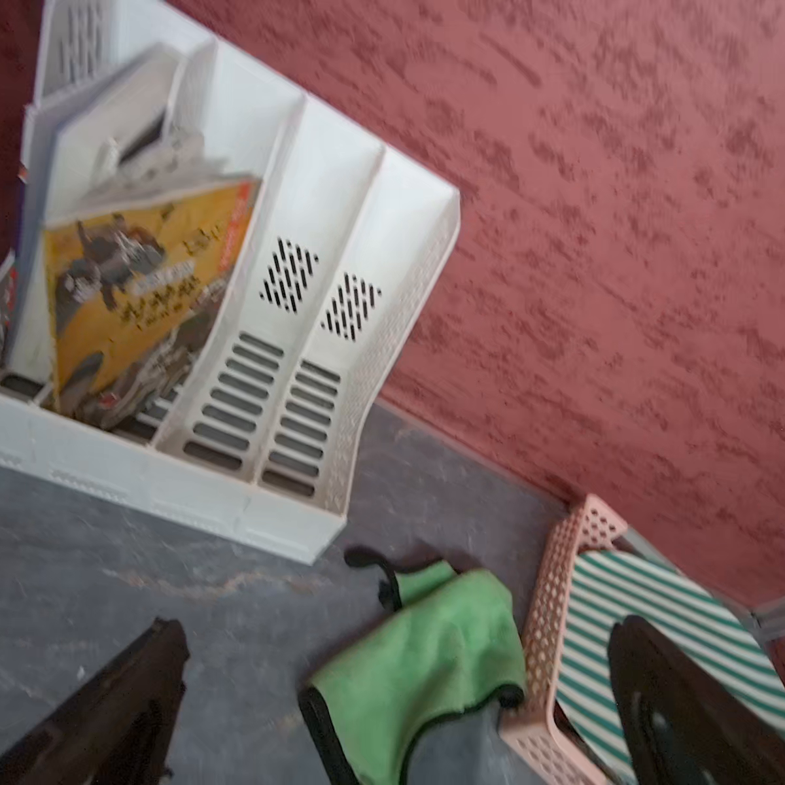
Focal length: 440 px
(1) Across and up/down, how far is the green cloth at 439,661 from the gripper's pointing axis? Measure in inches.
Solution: 1.5 inches right and 12.3 inches down
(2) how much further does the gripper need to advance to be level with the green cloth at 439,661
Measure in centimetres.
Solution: about 20.0 centimetres
